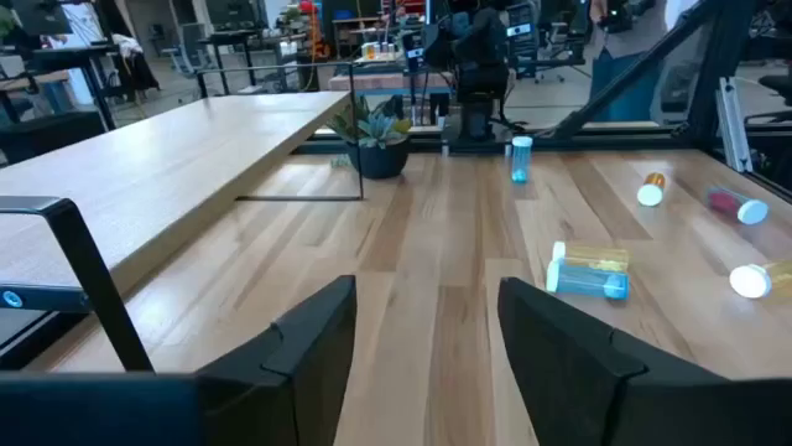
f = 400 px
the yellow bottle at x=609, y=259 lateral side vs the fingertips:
Right.
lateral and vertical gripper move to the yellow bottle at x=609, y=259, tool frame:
19 cm to the right, then 10 cm down.
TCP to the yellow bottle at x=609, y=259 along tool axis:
24 cm.
